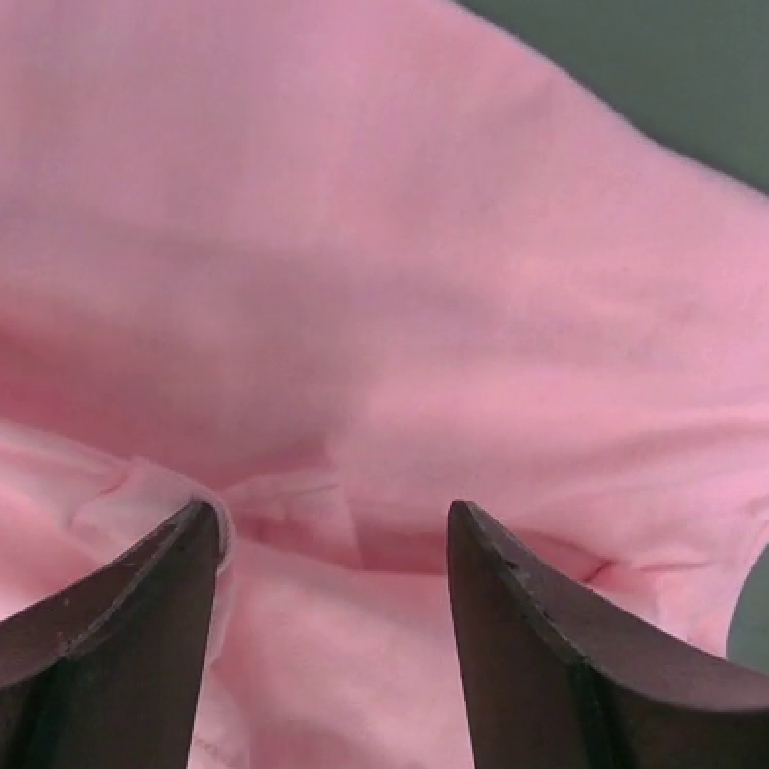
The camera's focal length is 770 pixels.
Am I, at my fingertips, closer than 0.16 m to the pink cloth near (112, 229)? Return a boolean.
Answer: true
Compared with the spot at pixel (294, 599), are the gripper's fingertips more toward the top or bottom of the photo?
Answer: top
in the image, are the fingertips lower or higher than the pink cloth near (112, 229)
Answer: lower
